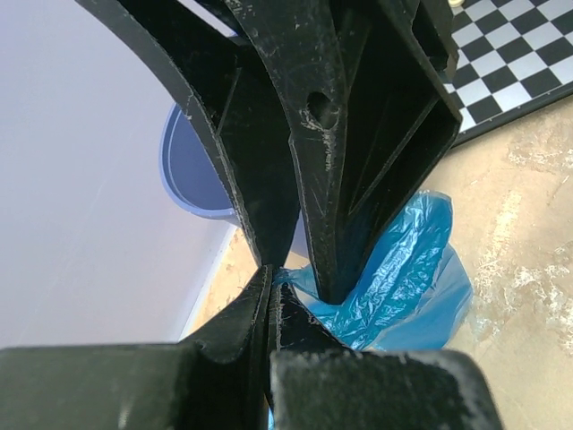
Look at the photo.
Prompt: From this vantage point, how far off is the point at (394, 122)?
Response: 11.2 centimetres

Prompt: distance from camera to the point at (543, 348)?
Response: 37.0 centimetres

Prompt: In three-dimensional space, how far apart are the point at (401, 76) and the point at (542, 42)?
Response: 53.0 centimetres

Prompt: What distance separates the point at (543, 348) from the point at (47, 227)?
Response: 61.8 centimetres

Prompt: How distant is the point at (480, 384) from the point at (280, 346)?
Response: 4.8 centimetres

